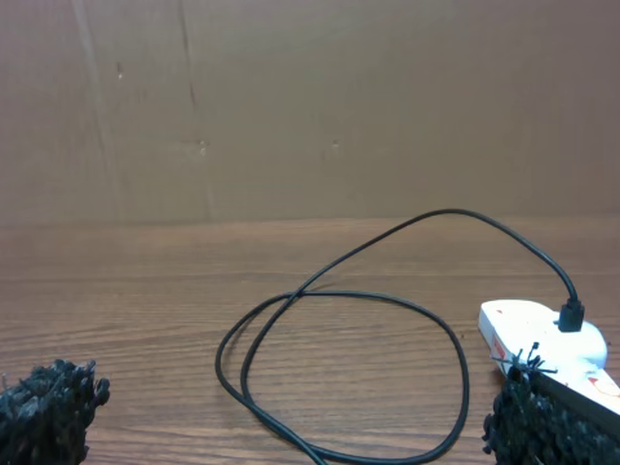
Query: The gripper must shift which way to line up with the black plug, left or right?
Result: right
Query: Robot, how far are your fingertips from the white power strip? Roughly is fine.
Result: 11 inches
